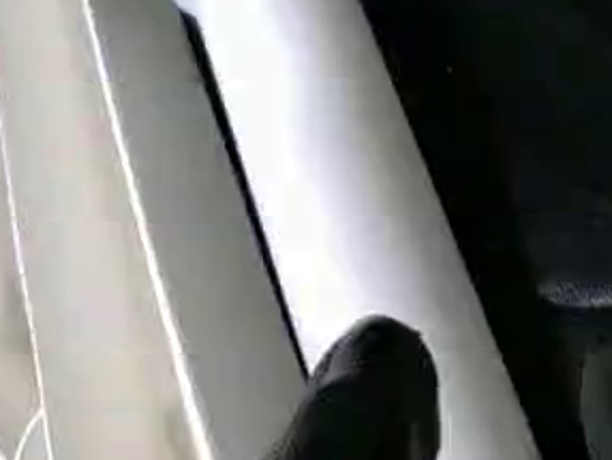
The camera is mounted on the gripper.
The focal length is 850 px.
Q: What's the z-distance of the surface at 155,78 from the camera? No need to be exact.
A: approx. 9 inches
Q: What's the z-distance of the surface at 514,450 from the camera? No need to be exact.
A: approx. 5 inches
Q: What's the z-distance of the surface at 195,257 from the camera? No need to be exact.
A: approx. 8 inches
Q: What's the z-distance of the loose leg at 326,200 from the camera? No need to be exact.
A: approx. 6 inches
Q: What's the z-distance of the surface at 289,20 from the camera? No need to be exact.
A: approx. 7 inches
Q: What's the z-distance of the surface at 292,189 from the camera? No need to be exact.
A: approx. 7 inches
